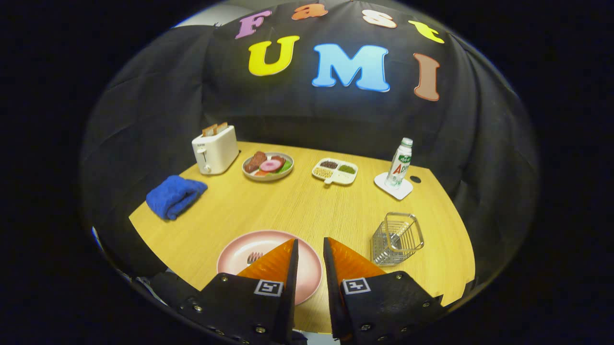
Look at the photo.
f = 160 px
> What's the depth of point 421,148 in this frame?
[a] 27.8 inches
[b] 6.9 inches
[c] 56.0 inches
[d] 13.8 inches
a
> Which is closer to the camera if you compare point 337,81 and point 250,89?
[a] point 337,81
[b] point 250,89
a
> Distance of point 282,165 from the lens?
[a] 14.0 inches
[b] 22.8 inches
b
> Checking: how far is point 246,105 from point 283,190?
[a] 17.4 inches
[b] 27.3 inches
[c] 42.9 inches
b
